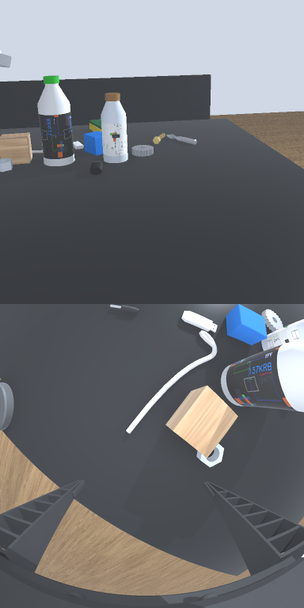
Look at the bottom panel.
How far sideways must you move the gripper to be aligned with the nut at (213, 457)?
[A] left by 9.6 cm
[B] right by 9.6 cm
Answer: B
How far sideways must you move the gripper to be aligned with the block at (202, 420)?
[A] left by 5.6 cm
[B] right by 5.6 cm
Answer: B
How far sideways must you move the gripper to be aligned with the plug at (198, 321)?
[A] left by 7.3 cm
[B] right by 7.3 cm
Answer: B
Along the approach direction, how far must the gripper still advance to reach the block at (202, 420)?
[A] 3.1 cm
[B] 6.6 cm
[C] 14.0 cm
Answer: A
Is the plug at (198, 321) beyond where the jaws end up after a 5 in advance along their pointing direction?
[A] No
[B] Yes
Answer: A
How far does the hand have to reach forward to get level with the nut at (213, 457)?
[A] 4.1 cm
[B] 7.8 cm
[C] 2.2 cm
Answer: B
